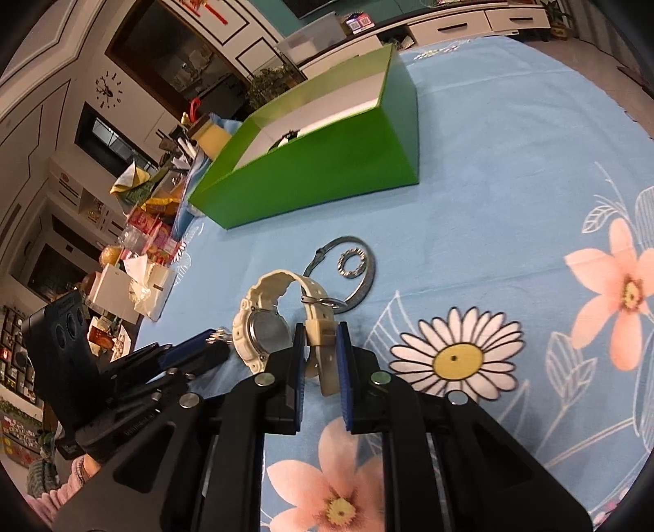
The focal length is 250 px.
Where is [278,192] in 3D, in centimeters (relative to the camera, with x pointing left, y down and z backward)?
(4.4, -7.2, -23.6)

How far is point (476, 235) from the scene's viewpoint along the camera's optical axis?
0.135 m

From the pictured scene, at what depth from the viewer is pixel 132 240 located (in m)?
0.543

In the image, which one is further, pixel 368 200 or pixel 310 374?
pixel 368 200

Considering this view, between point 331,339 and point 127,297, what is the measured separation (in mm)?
536

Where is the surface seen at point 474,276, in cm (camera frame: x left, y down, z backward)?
(-8.6, 0.6, -12.5)

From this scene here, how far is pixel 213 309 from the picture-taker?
259 mm

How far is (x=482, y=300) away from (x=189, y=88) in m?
4.445

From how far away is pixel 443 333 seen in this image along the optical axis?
0.121 metres

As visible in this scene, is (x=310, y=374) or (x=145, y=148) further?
(x=145, y=148)

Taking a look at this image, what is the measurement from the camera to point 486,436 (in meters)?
0.047

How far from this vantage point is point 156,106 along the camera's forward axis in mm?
1813

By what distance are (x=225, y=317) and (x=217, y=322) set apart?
1.3 cm

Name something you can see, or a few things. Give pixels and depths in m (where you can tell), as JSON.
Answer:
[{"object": "white watch", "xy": [266, 327], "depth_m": 0.145}, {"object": "silver bangle", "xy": [363, 285]}, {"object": "small sparkly ring", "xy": [350, 262]}]

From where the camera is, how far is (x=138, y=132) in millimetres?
2071

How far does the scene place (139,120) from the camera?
6.332 feet

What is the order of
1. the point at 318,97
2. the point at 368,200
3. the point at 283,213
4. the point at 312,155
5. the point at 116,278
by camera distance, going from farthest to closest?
the point at 116,278 → the point at 318,97 → the point at 283,213 → the point at 368,200 → the point at 312,155

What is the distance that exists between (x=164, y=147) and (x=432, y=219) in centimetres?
68.5
